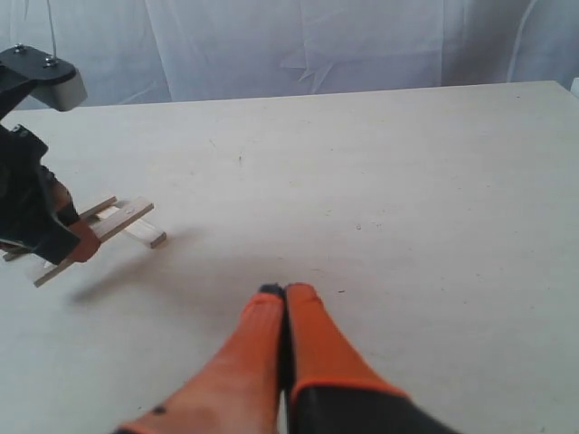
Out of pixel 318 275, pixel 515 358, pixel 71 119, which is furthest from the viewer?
pixel 71 119

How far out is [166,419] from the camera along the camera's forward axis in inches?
2.38

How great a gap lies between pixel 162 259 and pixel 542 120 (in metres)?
0.48

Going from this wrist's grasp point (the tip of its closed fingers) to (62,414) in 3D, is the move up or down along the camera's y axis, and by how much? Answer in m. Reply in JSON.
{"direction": "down", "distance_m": 0.103}

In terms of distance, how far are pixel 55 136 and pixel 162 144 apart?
6.32 inches

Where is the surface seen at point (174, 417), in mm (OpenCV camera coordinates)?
(-15, 30, 61)

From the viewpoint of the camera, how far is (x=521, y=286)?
0.34 meters

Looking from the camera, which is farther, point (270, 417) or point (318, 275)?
point (318, 275)

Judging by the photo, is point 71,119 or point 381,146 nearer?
point 381,146

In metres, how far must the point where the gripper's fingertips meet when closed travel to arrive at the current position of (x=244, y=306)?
0.23

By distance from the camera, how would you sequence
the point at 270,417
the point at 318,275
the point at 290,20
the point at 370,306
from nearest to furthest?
the point at 270,417 → the point at 370,306 → the point at 318,275 → the point at 290,20

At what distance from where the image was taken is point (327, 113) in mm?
616

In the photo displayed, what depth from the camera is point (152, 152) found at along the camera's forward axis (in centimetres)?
55.9

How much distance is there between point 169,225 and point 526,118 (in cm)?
45.1

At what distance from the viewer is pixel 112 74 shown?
79.4cm

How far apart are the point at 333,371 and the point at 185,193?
422 mm

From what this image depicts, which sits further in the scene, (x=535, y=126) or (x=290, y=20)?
(x=290, y=20)

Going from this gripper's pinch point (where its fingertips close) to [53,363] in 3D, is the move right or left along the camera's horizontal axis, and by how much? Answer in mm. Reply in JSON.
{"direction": "left", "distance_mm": 163}

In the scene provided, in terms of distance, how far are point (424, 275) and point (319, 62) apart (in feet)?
1.59

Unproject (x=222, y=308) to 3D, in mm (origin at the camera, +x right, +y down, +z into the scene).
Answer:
(-51, 84, 344)

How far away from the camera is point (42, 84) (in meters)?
0.26

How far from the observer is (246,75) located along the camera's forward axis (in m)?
0.77

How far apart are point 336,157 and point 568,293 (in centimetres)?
26.5

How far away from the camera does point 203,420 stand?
0.197 ft

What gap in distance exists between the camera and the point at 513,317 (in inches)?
12.57

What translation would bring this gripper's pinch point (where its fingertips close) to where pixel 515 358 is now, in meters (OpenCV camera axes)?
(0.149, 0.072, 0.173)

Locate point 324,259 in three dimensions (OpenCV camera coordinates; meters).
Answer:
(0.031, 0.052, 0.379)
